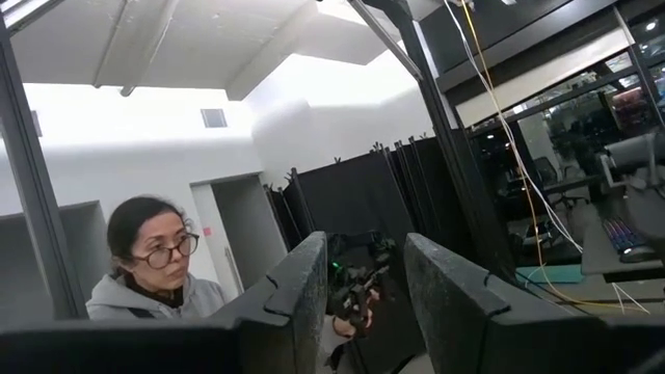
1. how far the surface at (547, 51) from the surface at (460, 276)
393 centimetres.
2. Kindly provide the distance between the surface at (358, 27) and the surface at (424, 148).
140 centimetres.
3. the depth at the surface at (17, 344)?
4 centimetres.
